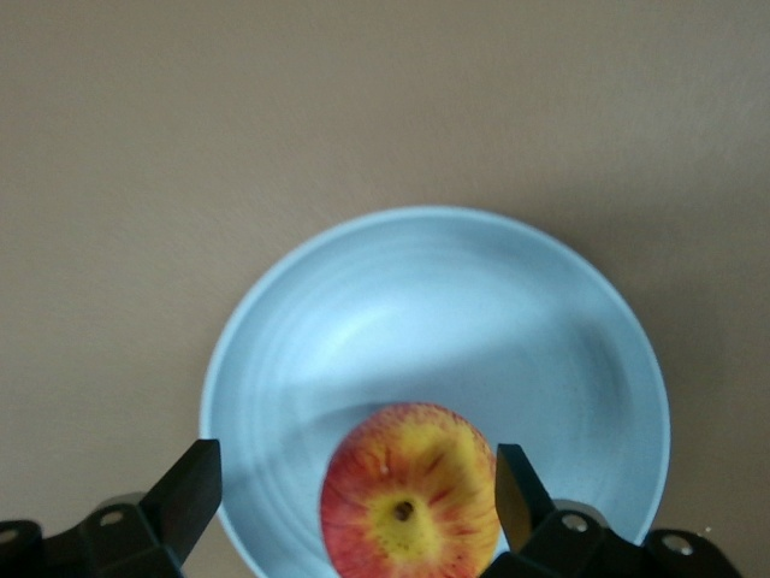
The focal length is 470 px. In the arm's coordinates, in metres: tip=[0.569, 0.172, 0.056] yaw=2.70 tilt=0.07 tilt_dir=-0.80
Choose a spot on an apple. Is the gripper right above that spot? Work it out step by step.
Apple: pixel (407, 493)
Going straight down, the gripper lands at: (359, 470)
Error right in the image ≈ 0.017 m
Error up in the image ≈ -0.008 m
Image right, in the arm's axes = (cos(yaw), sin(yaw)) = (cos(2.70), sin(2.70)) = (-0.904, 0.427)
Image up, in the arm's axes = (-sin(yaw), cos(yaw)) = (-0.427, -0.904)
Move = error right × image right + error up × image up = 0.017 × (-0.904, 0.427) + (-0.008) × (-0.427, -0.904) = (-0.012, 0.014) m
New position = tip + move = (0.569, 0.172) + (-0.012, 0.014) = (0.557, 0.186) m
Distance to move = √((-0.012)² + 0.014²) = 0.018 m
Lined up (within 0.02 m)? 0.018 < 0.02, so yes
